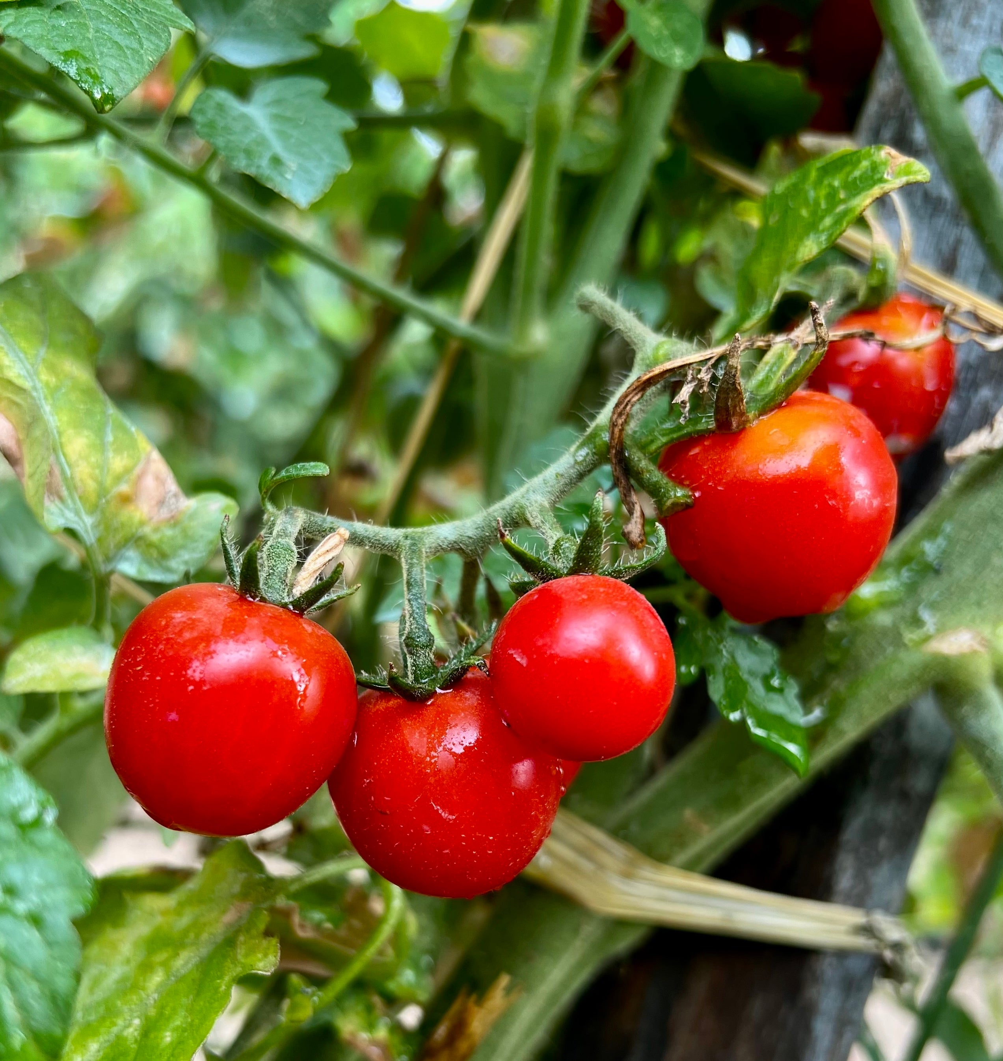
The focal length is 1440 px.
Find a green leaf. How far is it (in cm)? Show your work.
Location: (811, 222)
Opposite edges: (715, 330), (885, 147)
Apparent size = √((885 − 715)² + (330 − 147)²) = 250 px
Real size ≈ 3.3 cm
Depth = focal length × real size ÷ apparent size = 1440 × 3.3 ÷ 250 = 19.0 cm
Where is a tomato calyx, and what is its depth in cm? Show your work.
Location: (579, 554)
Opposite edges: (515, 560), (665, 543)
Apparent size = √((665 − 515)² + (560 − 543)²) = 151 px
Real size ≈ 1.9 cm
Depth = focal length × real size ÷ apparent size = 1440 × 1.9 ÷ 151 = 18.1 cm
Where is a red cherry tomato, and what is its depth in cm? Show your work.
Location: (225, 710)
Opposite edges: (106, 738), (354, 680)
Apparent size = √((354 − 106)² + (738 − 680)²) = 255 px
Real size ≈ 3.0 cm
Depth = focal length × real size ÷ apparent size = 1440 × 3.0 ÷ 255 = 16.9 cm
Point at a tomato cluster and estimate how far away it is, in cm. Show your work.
Location: (551, 652)
Opposite edges: (156, 818), (939, 411)
Apparent size = √((939 − 156)² + (818 − 411)²) = 882 px
Real size ≈ 10.8 cm
Depth = focal length × real size ÷ apparent size = 1440 × 10.8 ÷ 882 = 17.6 cm
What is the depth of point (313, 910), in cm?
23.3
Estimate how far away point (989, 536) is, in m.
0.219
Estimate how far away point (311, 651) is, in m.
0.172
